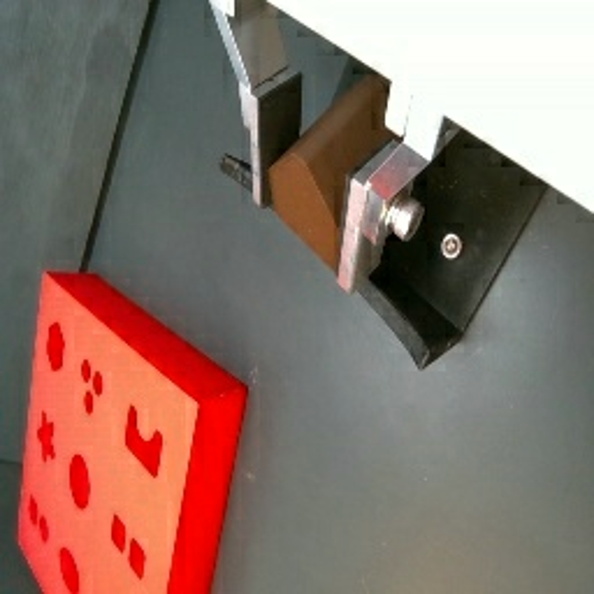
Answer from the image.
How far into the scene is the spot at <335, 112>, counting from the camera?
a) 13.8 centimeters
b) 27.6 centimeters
a
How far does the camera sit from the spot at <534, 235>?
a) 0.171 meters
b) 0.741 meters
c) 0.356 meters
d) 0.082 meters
a
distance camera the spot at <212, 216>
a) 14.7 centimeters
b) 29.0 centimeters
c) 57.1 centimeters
b
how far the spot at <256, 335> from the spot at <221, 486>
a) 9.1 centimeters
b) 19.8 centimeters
a
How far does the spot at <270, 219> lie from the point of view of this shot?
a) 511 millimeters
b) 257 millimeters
b
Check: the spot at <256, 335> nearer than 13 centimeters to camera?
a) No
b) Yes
a
